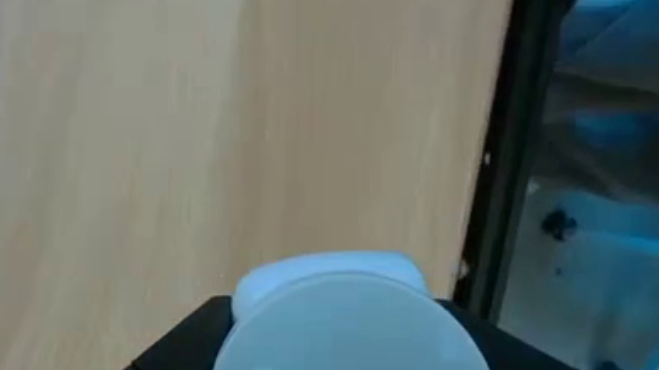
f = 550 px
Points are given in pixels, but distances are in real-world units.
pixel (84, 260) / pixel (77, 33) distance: 8.8 centimetres.
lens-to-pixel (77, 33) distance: 20.7 centimetres.
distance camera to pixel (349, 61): 23.6 centimetres.
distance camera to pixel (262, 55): 22.6 centimetres.
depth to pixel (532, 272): 121.7 centimetres.
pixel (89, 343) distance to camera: 21.0 centimetres.
